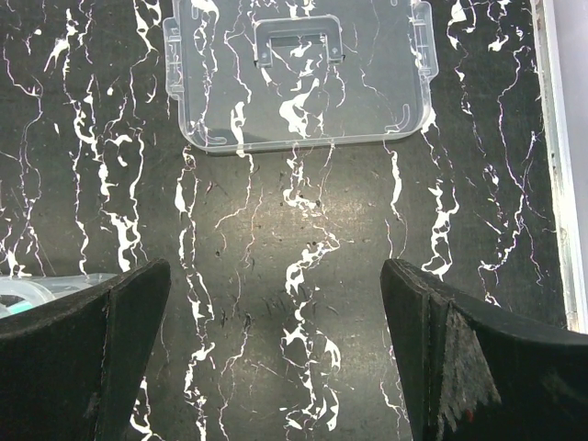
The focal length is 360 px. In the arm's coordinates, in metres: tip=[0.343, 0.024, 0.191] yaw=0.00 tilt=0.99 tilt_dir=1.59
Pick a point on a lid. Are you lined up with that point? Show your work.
Lid: at (268, 73)
Where the gripper would land if lowered straight down: (286, 264)
Gap right in the image ≈ -0.016 m
Gap up in the image ≈ 0.178 m
Image right, in the arm's axes = (cos(yaw), sin(yaw)) = (cos(0.00), sin(0.00)) = (1.000, 0.000)
Image up, in the arm's axes = (-sin(yaw), cos(yaw)) = (0.000, 1.000)
Move = gap right * image right + gap up * image up = -0.016 * (1.000, 0.000) + 0.178 * (0.000, 1.000) = (-0.016, 0.178) m
New position = tip + move = (0.343, 0.024) + (-0.016, 0.178) = (0.327, 0.202) m
Distance to move = sqrt((-0.016)^2 + 0.178^2) = 0.179 m
Lined up (within 0.02 m)? 0.179 >= 0.02, so no
